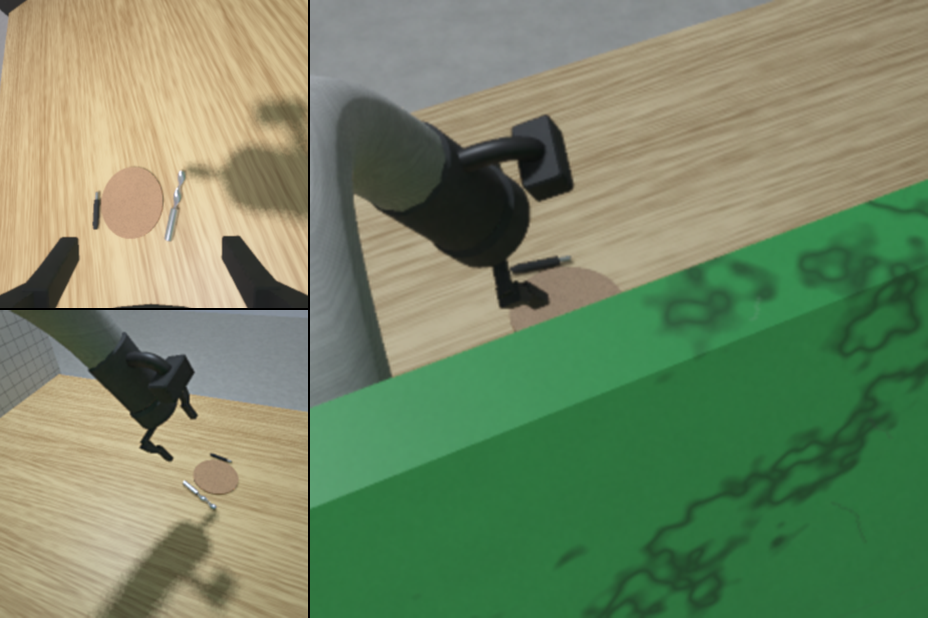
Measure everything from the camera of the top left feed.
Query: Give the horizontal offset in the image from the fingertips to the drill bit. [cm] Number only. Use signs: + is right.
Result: 3.0
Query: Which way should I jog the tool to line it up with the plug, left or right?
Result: left
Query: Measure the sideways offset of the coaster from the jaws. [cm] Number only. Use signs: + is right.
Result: -2.3
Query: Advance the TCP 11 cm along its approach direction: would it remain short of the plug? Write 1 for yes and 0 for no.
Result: 1
